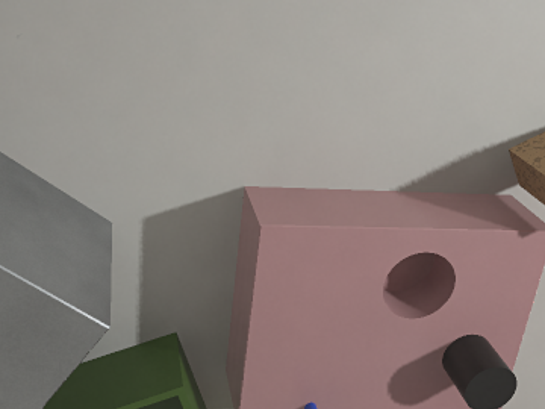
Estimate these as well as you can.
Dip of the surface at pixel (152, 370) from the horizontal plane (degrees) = 90
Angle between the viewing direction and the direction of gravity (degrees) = 26
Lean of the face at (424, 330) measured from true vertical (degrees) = 90
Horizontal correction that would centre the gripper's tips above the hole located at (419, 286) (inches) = 4
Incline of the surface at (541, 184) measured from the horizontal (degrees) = 90
